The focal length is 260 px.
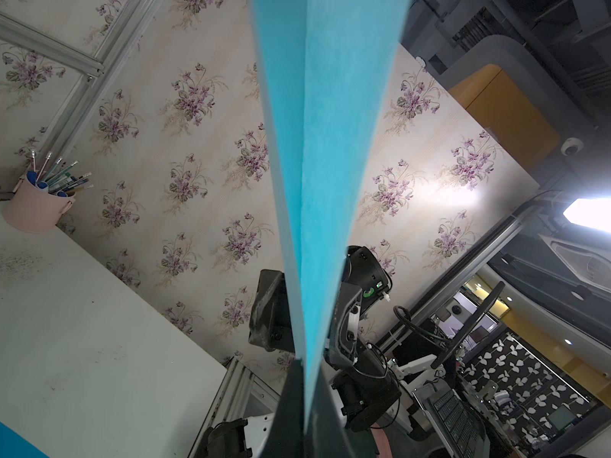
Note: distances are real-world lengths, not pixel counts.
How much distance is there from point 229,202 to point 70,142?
17.71 inches

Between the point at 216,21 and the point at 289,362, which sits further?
the point at 289,362

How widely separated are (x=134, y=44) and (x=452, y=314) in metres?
1.07

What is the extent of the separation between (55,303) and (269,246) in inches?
19.17

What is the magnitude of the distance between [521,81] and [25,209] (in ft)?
8.47

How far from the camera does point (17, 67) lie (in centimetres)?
53.1

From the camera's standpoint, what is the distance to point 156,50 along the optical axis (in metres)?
0.66

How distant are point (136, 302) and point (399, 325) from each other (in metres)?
0.74

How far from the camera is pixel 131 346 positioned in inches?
24.10

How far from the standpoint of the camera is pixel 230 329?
80.6 centimetres

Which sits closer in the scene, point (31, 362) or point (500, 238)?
point (31, 362)

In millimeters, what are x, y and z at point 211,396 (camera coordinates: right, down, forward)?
(-240, 401, 665)

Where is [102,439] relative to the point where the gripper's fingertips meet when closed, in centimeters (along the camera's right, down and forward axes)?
(-35.9, 29.8, 36.3)

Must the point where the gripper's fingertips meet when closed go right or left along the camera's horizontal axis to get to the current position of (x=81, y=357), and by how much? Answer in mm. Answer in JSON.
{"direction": "left", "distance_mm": 453}

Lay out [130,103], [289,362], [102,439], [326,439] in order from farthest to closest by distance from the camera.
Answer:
[289,362] → [130,103] → [102,439] → [326,439]

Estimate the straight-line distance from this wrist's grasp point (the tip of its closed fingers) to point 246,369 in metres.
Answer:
0.83

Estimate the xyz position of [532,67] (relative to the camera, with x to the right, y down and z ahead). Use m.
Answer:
(1.491, -0.994, 1.665)

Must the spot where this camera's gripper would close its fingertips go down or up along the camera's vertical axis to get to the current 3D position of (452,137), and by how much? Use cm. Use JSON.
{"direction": "up", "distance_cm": 27.1}

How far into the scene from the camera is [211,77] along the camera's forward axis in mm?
673

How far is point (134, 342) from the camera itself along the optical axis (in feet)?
2.05

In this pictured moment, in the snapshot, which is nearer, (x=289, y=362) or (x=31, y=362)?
(x=31, y=362)

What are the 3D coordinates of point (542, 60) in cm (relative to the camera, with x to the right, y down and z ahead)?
(158.9, -106.1, 169.8)

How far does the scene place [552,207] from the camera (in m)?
0.60

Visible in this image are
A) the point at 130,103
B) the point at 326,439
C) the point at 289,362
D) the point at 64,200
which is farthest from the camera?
the point at 289,362

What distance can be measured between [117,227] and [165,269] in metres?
0.18

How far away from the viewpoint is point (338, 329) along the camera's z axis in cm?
26.1

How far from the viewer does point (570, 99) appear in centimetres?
173.0
